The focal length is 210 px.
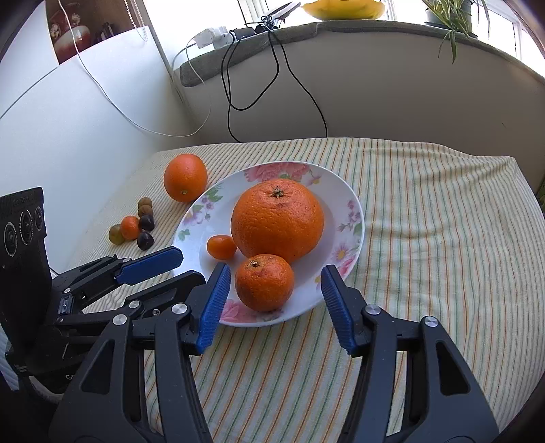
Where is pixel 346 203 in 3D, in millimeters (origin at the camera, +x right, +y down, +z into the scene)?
(63, -12, 175)

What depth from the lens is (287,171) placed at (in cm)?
22.7

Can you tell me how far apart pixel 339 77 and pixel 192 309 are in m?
0.471

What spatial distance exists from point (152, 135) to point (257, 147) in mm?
371

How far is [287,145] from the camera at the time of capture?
315mm

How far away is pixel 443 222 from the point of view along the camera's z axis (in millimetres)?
158

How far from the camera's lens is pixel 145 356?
0.143m

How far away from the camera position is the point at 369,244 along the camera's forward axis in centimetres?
17.1

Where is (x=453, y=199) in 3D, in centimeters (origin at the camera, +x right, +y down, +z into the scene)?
(20.0, -1.9, 16.9)

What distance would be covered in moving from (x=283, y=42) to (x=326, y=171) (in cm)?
35.2

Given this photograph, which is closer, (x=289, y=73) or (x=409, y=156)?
(x=409, y=156)

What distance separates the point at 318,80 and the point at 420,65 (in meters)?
0.232

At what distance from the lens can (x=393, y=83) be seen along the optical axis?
1.044ft

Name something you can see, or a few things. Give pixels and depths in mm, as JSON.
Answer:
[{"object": "floral white plate", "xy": [354, 218], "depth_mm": 160}, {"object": "small tangerine", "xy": [264, 283], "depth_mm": 123}, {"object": "striped tablecloth", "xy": [425, 238], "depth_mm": 156}]

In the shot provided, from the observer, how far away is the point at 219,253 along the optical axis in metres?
0.180

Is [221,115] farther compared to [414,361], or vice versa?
[221,115]

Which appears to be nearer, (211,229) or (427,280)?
(427,280)

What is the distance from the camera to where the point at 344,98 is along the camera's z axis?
394 millimetres
